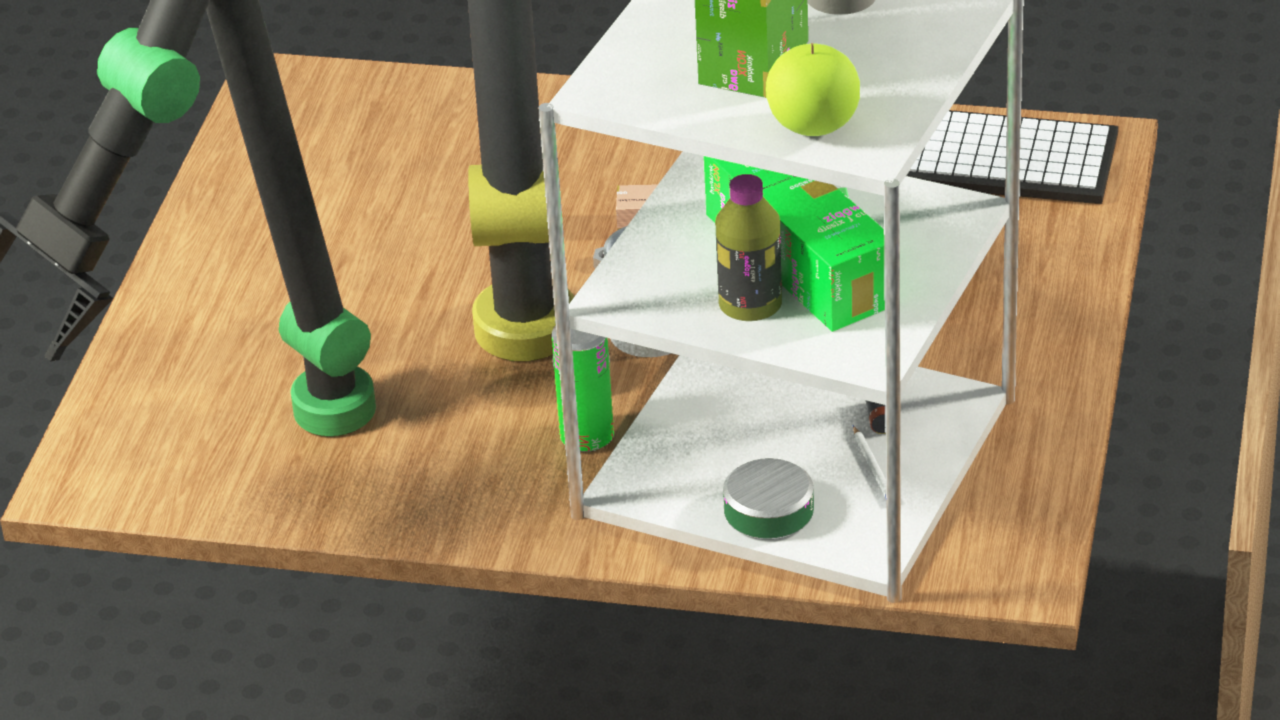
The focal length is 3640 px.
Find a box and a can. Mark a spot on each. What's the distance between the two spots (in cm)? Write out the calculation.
Box: pixel (815, 242), depth ≈ 325.8 cm
Can: pixel (768, 498), depth ≈ 339.7 cm
Difference across the image ≈ 23.8 cm
Depth difference = 339.7 - 325.8 = 13.9 cm
Total distance = √(difference across the image² + depth difference²) = √(23.8² + 13.9²) = 27.6 cm
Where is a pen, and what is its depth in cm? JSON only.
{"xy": [870, 459], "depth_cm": 347.6}
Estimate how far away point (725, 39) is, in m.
3.147
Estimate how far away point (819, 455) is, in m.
3.497
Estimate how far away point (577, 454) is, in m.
3.414
